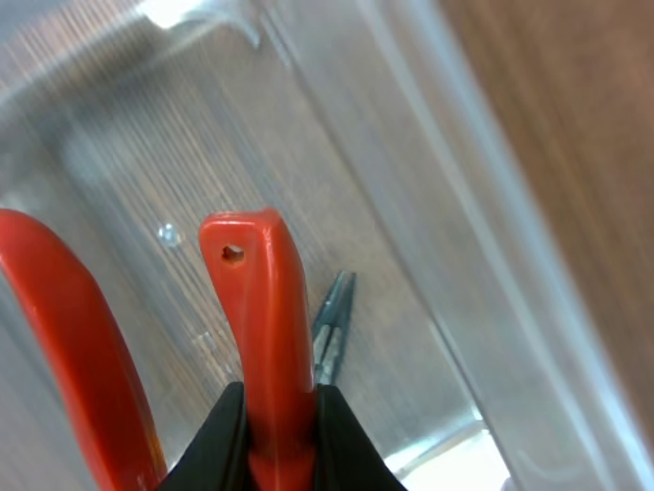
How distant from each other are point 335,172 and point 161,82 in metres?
0.081

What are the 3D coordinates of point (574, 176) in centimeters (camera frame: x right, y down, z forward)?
(10.5, -3.0, 20.0)

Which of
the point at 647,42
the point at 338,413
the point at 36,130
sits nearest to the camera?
the point at 338,413

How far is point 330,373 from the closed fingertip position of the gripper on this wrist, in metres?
0.099

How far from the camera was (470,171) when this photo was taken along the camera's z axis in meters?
0.194

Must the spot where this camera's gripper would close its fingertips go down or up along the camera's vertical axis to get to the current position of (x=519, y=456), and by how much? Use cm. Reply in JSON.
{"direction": "down", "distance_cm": 6.5}

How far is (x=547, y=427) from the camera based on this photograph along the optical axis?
0.216 m

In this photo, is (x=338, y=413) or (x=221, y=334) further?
(x=221, y=334)

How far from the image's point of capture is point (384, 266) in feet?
0.641

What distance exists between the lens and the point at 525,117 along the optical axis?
0.635 feet

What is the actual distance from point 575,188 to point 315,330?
12.8cm

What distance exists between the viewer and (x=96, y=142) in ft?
0.572

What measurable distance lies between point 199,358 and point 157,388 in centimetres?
2.4

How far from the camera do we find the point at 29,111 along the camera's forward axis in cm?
17.0

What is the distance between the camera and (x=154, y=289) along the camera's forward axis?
186 millimetres

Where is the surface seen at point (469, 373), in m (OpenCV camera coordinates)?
(0.064, 0.058, 0.207)

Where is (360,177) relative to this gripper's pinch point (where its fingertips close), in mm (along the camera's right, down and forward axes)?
(23, -63, 94)

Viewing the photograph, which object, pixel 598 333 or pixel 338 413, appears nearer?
pixel 338 413

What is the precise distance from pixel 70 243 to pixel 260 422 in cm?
14.3

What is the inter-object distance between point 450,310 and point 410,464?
7.6cm

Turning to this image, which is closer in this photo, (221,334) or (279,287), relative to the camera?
(279,287)

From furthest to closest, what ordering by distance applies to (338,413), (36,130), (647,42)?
(647,42)
(36,130)
(338,413)

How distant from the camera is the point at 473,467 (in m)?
0.214

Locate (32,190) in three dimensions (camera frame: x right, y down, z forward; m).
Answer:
(-0.124, -0.023, 0.174)

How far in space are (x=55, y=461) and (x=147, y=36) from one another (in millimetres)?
194

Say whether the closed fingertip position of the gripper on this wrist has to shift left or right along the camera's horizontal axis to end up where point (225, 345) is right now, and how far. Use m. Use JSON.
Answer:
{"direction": "left", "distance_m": 0.035}

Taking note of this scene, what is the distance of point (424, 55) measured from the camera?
185mm
